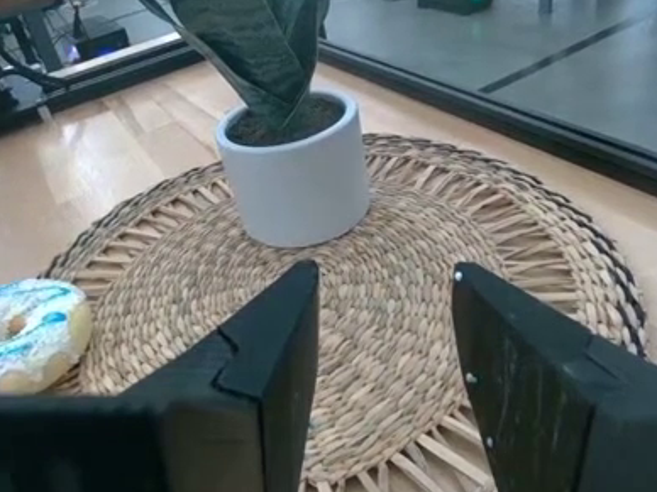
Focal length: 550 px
> How far is the cream-white donut at (14,338) from the end of the gripper fingers? Tell me briefly.
Approximately 26.7 centimetres.
> State the distance between the gripper fingertips and the white pot at (298,181). Tell me briefly.
Roughly 23.5 centimetres.
